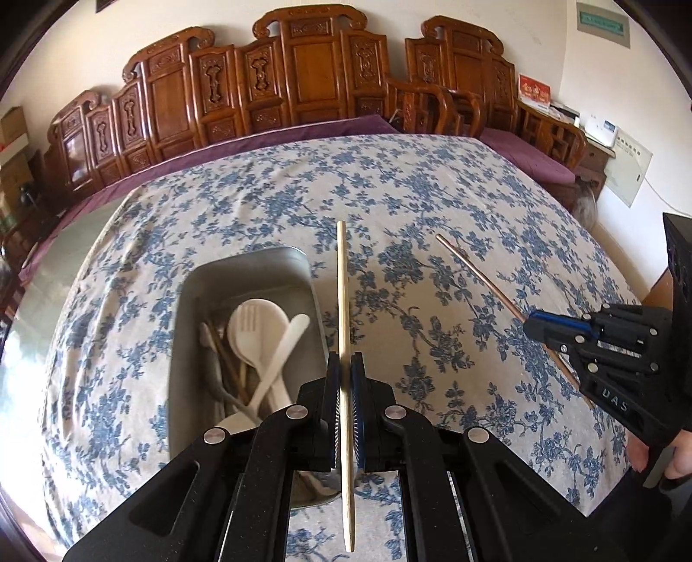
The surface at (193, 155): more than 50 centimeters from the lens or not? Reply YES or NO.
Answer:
YES
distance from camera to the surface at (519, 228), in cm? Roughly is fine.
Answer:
34 centimeters
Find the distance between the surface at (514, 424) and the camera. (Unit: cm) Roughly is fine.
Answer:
18 centimeters
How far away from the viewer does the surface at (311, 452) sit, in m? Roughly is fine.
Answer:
0.07 meters
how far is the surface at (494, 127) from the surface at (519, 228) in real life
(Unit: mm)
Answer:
1278 millimeters
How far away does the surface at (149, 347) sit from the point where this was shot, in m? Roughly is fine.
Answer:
0.23 meters
